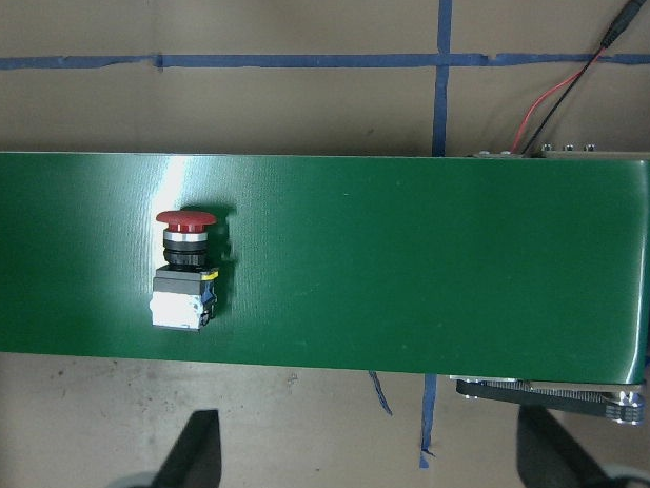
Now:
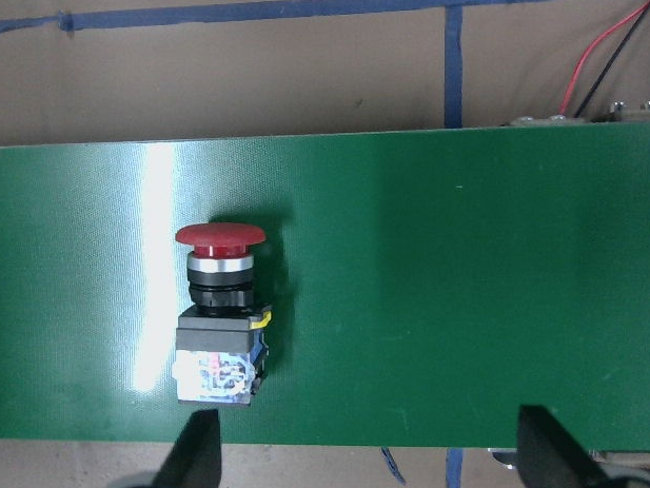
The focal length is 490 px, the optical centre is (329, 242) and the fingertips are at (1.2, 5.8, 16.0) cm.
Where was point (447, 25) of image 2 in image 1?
[437, 79]
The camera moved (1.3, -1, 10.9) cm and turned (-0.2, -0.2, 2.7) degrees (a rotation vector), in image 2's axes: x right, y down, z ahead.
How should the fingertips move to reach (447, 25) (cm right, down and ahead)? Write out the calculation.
In image 1: (437, 79)
Lens distortion: small
Corrected for the turn = (437, 79) rotated by (0.2, 0.2, -2.7) degrees = (431, 72)
Disparity in y = 72 - 25 = 47 px
Pixels from centre = 72 - 242 = -170 px
Depth = (focal length * move down - pixels from centre * move ahead) / disparity = (490 * (-1) - (-170) * 10.9) / 47 = (-490 - (-1853)) / 47 = 1363 / 47 = 29.0 cm
Right of the camera = (x - centre x) * depth / focal length = (447 - 329) * 29.0 / 490 = 7.0 cm
Down from the camera = (y - centre y) * depth / focal length = (25 - 242) * 29.0 / 490 = -12.8 cm
Offset = (right, down, depth) - fingertips = (7.0, -12.8, 29.0) - (1.2, 5.8, 16.0) = (5.8, -18.6, 13.0) cm
Between the fingers? no
